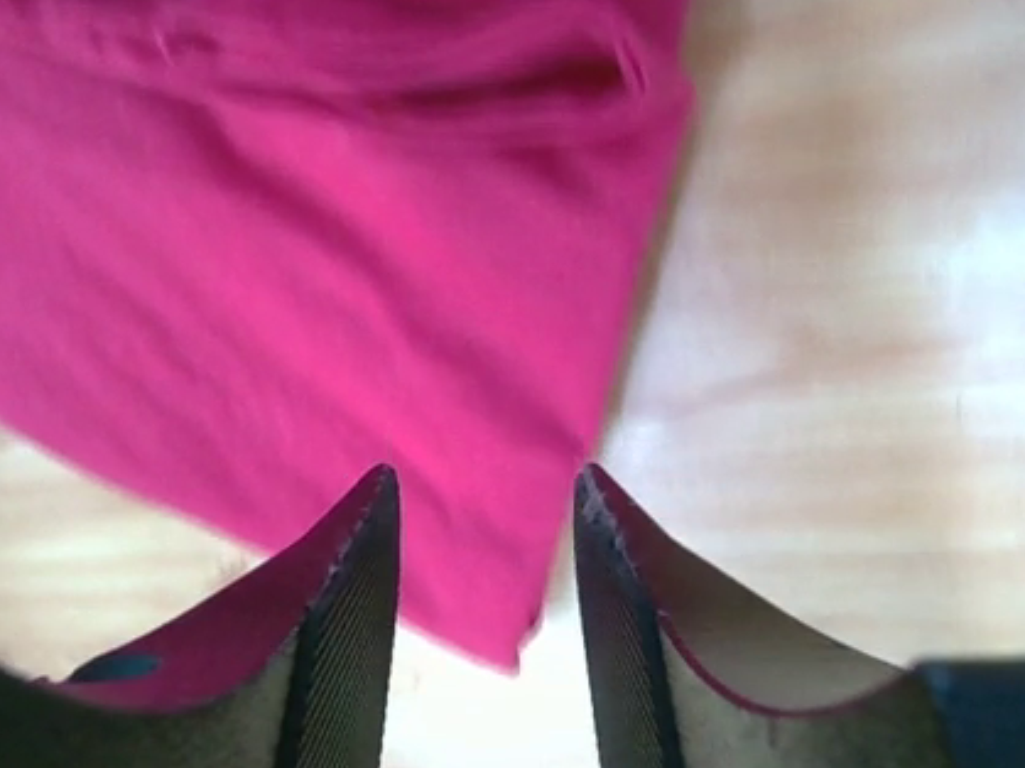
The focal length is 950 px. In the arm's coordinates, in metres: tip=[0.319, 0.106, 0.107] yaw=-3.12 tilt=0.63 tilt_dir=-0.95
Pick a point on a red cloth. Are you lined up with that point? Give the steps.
Red cloth: at (295, 35)
Going straight down, the gripper lands at: (626, 325)
Gap right in the picture ≈ -0.072 m
Gap up in the picture ≈ 0.065 m
Picture right, in the arm's axes = (cos(yaw), sin(yaw)) = (cos(-3.12), sin(-3.12)) = (-1.000, -0.022)
Picture up, in the arm's axes = (-sin(yaw), cos(yaw)) = (0.022, -1.000)
Move = gap right · picture right + gap up · picture up = -0.072 · (-1.000, -0.022) + 0.065 · (0.022, -1.000) = (0.073, -0.063) m
New position = tip + move = (0.319, 0.106) + (0.073, -0.063) = (0.392, 0.043) m
Length of the move = √(0.073² + (-0.063)²) = 0.096 m
Lined up (within 0.02 m)? 0.096 ≥ 0.02, so no
